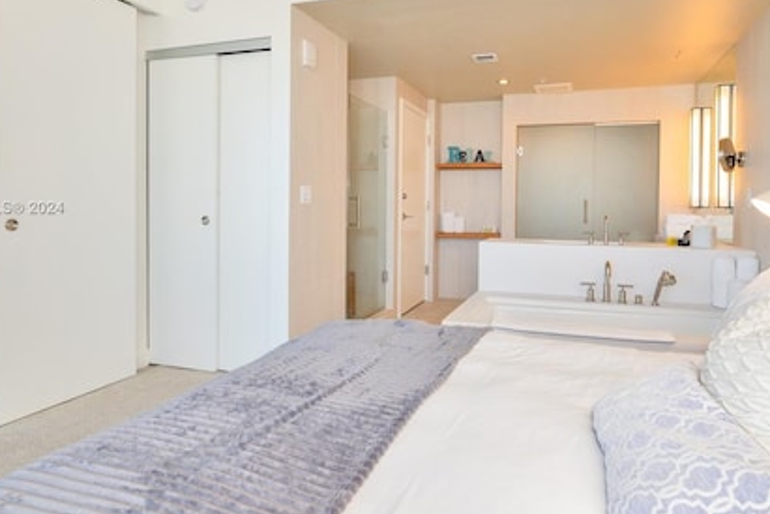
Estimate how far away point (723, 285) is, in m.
2.83
